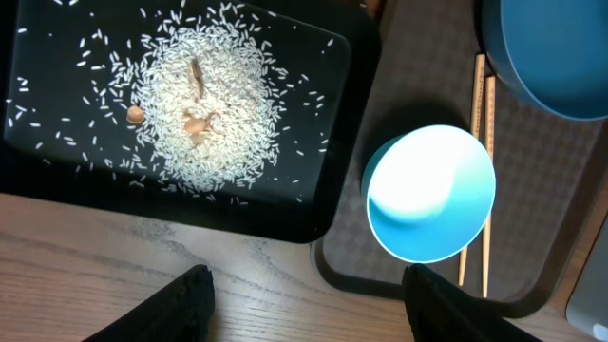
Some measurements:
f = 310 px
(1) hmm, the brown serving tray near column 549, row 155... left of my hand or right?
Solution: It's right for the brown serving tray near column 549, row 155.
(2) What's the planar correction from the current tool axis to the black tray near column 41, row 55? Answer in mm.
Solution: Shift 196 millimeters left and 50 millimeters up.
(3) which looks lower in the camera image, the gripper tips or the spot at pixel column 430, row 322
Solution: In the camera image, the spot at pixel column 430, row 322 appears lower than the gripper tips.
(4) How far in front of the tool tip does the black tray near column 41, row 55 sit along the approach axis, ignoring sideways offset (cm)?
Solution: Approx. 17.0 centimeters.
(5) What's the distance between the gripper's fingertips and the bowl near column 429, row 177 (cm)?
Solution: About 24.2 centimeters from the bowl near column 429, row 177.
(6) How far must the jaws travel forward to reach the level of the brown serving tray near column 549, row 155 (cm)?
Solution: It's 23.6 centimeters.
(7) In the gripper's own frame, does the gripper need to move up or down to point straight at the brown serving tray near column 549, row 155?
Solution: It's down in the gripper's frame.
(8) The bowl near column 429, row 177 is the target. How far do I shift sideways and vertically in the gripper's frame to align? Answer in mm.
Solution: It's 122 millimeters right and 66 millimeters down in the gripper's frame.
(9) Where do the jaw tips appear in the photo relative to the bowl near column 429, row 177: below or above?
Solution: The jaw tips appear below the bowl near column 429, row 177 in the photo.
